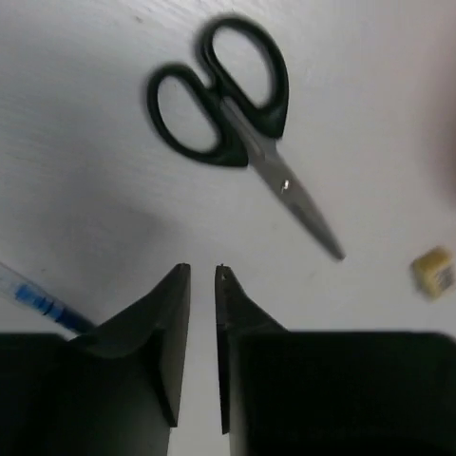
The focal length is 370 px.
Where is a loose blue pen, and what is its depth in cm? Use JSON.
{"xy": [14, 285], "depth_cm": 19.6}
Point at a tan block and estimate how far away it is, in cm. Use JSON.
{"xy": [433, 270], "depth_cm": 24.6}
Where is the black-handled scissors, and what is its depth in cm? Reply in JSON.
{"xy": [242, 123], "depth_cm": 18.0}
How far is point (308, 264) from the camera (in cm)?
23.6
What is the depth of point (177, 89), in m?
0.17
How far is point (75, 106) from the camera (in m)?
0.16
